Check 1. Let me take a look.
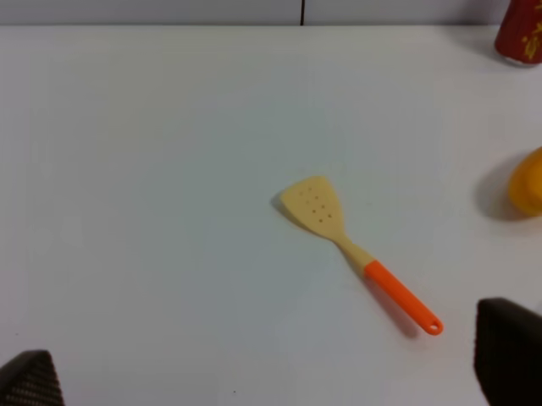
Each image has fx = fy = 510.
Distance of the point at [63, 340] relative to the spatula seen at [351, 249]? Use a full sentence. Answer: The real-world distance between the spatula seen at [351, 249] and the point at [63, 340] is approximately 24.3 cm.
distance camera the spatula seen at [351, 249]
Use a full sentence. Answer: The z-distance from the camera to the spatula seen at [351, 249] is 45.1 cm.
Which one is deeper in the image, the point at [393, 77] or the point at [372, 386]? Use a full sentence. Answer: Looking at the point at [372, 386] and the point at [393, 77], the one further back is the point at [393, 77].
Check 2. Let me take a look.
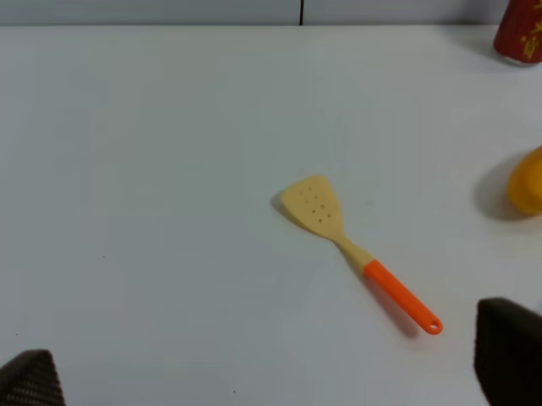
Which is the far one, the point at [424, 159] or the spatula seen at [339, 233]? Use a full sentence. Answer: When the point at [424, 159] and the spatula seen at [339, 233] are compared by camera distance, the farther is the point at [424, 159].
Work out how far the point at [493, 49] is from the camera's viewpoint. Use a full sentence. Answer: The point at [493, 49] lies at roughly 67.2 cm from the camera.
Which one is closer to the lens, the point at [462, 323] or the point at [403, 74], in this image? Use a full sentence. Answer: Of the point at [462, 323] and the point at [403, 74], the shallower in depth is the point at [462, 323].
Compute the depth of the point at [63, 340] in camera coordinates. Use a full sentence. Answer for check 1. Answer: The distance between the lens and the point at [63, 340] is 39.4 cm.
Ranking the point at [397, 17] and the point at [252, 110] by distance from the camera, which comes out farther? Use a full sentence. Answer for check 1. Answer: Checking the point at [397, 17] against the point at [252, 110], the farther from the camera turns out to be the point at [397, 17].
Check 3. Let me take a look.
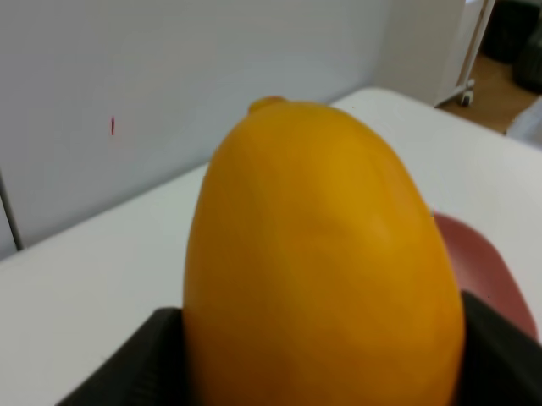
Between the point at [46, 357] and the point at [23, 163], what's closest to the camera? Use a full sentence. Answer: Looking at the point at [46, 357] and the point at [23, 163], the camera sits closer to the point at [46, 357].
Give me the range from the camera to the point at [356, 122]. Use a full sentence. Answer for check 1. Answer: The distance from the camera to the point at [356, 122] is 57.0 cm.
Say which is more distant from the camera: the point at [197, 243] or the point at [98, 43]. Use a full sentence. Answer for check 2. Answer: Between the point at [197, 243] and the point at [98, 43], the object deeper in the scene is the point at [98, 43].
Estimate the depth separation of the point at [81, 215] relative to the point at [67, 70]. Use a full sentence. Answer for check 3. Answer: Depth-wise, the point at [81, 215] exceeds the point at [67, 70] by 7.5 cm.
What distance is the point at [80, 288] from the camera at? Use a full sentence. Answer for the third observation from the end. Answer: The z-distance from the camera to the point at [80, 288] is 42.4 cm.
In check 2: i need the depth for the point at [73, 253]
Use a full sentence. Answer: The scene depth at the point at [73, 253] is 44.5 cm.
